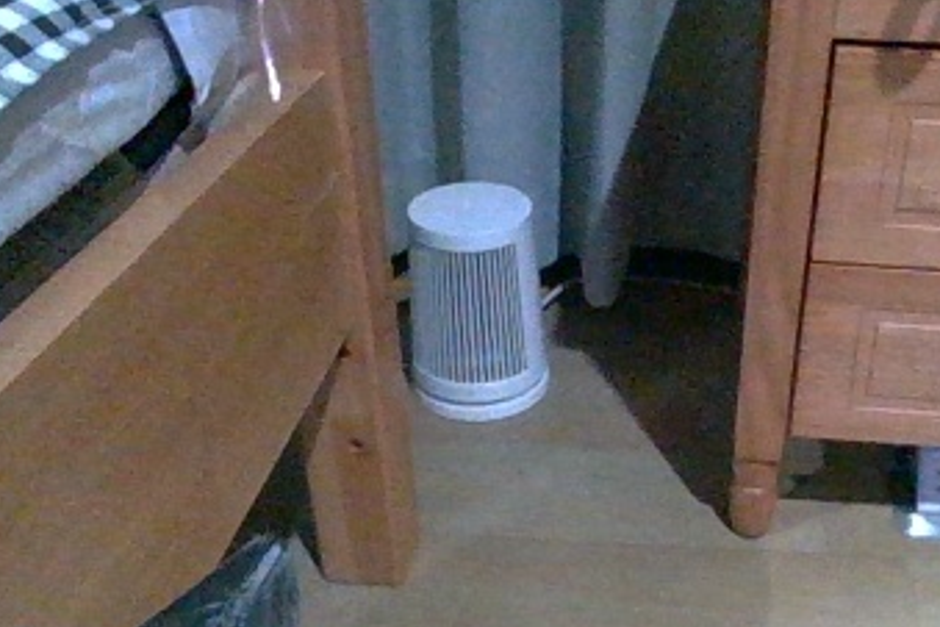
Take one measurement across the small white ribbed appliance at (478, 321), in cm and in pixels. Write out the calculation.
Physical size ≈ 20.3 cm
Endpoints: (472, 184), (483, 420)
Size in the image = √((483 − 472)² + (420 − 184)²) = 236 px
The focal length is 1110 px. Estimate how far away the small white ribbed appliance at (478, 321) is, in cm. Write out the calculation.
Distance = focal length × physical size ÷ size in the image = 1110 × 20.3 ÷ 236 = 95.5 cm
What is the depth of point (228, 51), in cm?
52.6
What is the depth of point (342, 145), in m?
0.622
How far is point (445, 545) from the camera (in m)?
0.883
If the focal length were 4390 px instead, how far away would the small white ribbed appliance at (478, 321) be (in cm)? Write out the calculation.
Distance = focal length × physical size ÷ size in the image = 4390 × 20.3 ÷ 236 = 377.6 cm
